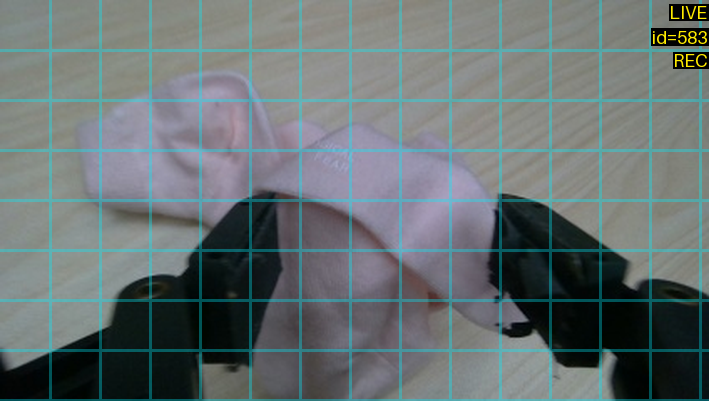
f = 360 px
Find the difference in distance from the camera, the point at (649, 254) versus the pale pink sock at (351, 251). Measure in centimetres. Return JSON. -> {"answer_cm": 8.2}
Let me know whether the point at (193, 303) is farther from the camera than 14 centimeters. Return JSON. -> {"answer": false}
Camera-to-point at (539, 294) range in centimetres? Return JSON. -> {"answer_cm": 7.1}
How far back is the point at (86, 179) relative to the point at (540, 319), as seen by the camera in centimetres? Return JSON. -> {"answer_cm": 6.3}
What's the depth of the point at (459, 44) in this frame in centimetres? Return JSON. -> {"answer_cm": 21.0}
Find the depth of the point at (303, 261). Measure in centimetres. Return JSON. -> {"answer_cm": 9.8}
